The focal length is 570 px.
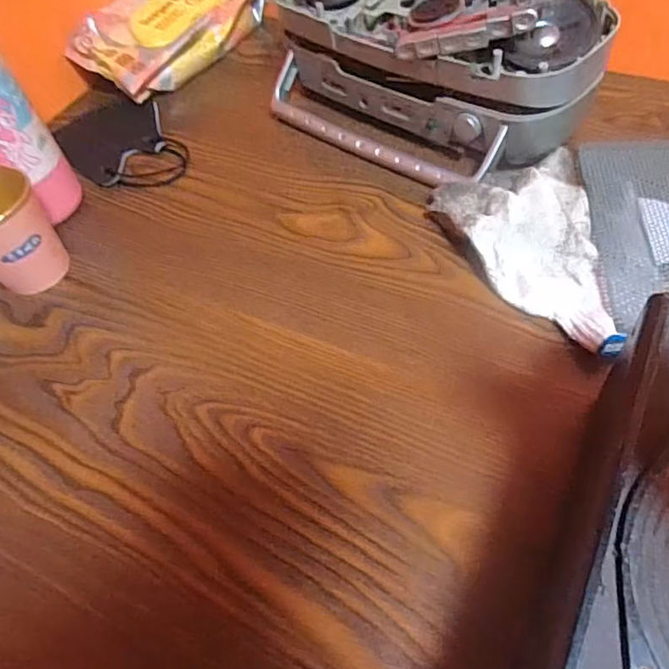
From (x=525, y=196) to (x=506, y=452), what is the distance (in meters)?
0.182

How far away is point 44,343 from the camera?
1.343 feet

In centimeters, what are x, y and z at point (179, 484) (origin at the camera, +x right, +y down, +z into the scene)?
(-8.9, 8.7, 33.1)

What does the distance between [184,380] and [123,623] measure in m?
0.147

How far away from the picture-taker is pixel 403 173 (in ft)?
1.491

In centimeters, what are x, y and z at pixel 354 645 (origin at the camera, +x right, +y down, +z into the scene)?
(1.0, 15.3, 27.5)

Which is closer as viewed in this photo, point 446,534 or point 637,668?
point 637,668

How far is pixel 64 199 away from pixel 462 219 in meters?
0.320

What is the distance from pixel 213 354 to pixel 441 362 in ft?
0.497

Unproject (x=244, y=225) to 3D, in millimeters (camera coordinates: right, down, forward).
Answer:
(-70, -86, 455)

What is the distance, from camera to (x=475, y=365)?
356 millimetres

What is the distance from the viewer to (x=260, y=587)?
0.293 meters

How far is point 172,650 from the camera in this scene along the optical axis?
277 millimetres

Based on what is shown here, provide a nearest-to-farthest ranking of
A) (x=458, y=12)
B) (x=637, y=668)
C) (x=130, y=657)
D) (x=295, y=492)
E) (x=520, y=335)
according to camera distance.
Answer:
(x=637, y=668) < (x=130, y=657) < (x=295, y=492) < (x=520, y=335) < (x=458, y=12)

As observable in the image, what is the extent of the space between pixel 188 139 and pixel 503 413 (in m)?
0.373

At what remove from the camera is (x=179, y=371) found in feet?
1.261

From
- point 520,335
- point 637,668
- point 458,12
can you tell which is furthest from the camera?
point 458,12

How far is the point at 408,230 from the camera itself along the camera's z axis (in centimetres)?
42.8

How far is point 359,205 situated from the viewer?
0.451m

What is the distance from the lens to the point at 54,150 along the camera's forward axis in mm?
448

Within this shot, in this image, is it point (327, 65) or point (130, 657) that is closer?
point (130, 657)

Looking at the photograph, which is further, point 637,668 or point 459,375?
point 459,375

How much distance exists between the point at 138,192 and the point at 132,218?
0.030 meters
